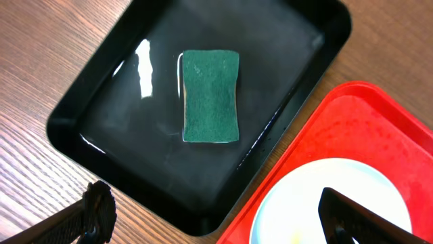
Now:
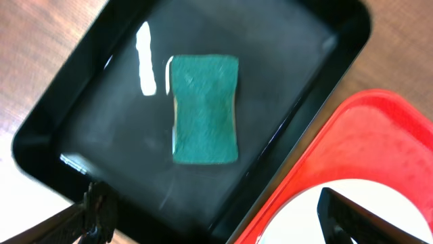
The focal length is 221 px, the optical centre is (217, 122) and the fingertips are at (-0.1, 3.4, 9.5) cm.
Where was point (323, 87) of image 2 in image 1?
[311, 78]
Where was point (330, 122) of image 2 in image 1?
[319, 109]
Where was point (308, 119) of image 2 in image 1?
[298, 105]
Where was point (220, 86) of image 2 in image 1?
[224, 75]
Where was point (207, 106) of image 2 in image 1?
[213, 92]
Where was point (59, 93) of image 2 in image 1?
[86, 82]
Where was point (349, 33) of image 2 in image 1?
[333, 32]
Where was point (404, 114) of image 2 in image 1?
[383, 103]
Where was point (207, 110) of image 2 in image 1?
[213, 96]
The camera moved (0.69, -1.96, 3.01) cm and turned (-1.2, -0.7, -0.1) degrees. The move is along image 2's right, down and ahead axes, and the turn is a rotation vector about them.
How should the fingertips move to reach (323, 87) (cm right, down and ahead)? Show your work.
In image 1: (311, 78)
Lens distortion: small
Without the rotation = (311, 78) rotated by (1.2, 0.7, 0.1) degrees = (315, 73)
Shift in y = 73 − 87 = -14 px
Pixels from centre = 73 − 122 = -49 px
Depth = (focal length × move down − pixels from centre × move ahead) / shift = (221 × (-1.96) − (-49) × 3.01) / (-14) = (-433.16 − (-147.49)) / (-14) = -285.67 / (-14) = 20.4 cm
Right of the camera = (x − centre x) × depth / focal length = (323 − 217) × 20.4 / 221 = 9.8 cm
Down from the camera = (y − centre y) × depth / focal length = (87 − 122) × 20.4 / 221 = -3.2 cm
From the fingertips = (right, down, depth) − fingertips = (9.8, -3.2, 20.4) − (-0.1, 3.4, 9.5) = (9.9, -6.6, 10.9) cm
Is that point where the fingertips would close? no
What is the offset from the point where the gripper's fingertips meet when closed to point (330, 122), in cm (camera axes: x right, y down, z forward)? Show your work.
In image 1: (319, 109)
Lens distortion: small
Without the rotation = (319, 109) rotated by (1.2, 0.7, 0.1) degrees = (322, 104)
Shift in y = 104 − 122 = -18 px
Pixels from centre = 104 − 122 = -18 px
Depth = (focal length × move down − pixels from centre × move ahead) / shift = (221 × (-1.96) − (-18) × 3.01) / (-18) = (-433.16 − (-54.18)) / (-18) = -378.98 / (-18) = 21.1 cm
Right of the camera ≈ 11.0 cm
Down from the camera ≈ 0.0 cm
From the fingertips = (right, down, depth) − fingertips = (11.0, 0.0, 21.1) − (-0.1, 3.4, 9.5) = (11.1, -3.4, 11.6) cm
Is that point where the fingertips would close? no
